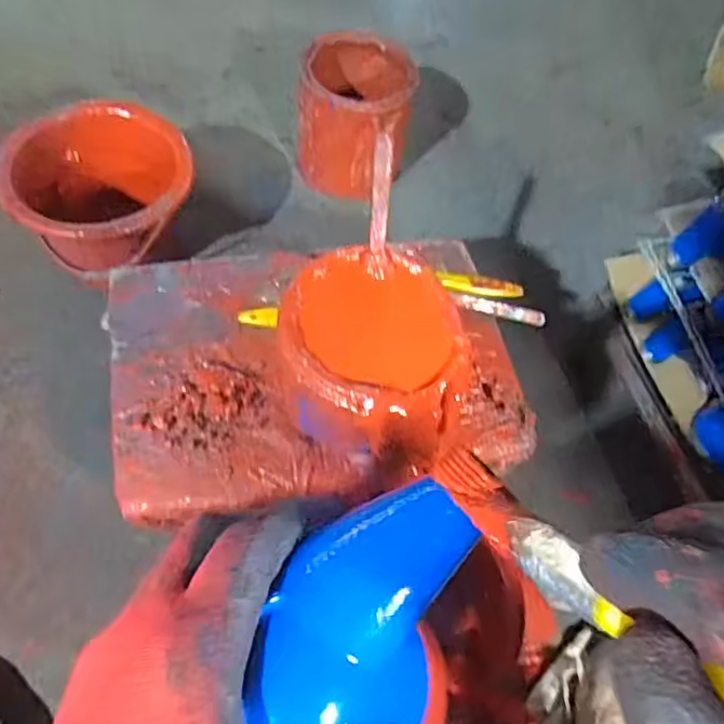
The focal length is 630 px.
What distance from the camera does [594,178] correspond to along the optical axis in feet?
3.538

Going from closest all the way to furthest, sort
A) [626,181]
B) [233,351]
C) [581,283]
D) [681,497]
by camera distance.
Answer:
[233,351], [681,497], [581,283], [626,181]

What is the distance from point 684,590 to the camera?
5.23 inches

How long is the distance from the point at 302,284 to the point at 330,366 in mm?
76

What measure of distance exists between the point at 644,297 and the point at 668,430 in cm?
15.7

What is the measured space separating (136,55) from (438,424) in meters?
1.007

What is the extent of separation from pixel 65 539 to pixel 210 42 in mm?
931

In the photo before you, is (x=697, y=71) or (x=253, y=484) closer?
(x=253, y=484)

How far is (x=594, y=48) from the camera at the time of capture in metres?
1.244

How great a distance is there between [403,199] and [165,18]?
2.045 ft

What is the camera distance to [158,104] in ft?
3.566

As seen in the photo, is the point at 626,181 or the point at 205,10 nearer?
the point at 626,181

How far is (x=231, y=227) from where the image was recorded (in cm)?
96.0

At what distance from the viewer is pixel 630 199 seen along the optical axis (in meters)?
1.037

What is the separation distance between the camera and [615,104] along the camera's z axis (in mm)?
1213

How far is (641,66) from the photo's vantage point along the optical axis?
123.0 cm

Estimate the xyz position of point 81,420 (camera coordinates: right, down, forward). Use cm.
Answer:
(-33.5, 7.0, 75.0)

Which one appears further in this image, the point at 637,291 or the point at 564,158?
the point at 564,158

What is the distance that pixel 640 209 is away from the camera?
1.018 m

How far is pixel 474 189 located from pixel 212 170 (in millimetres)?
427

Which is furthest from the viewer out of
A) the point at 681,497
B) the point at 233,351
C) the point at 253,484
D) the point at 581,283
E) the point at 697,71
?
the point at 697,71

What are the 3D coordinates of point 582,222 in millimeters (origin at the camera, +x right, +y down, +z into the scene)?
(359, -228, 1022)

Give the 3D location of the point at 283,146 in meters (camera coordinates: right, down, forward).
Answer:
(-0.131, -0.359, 1.048)
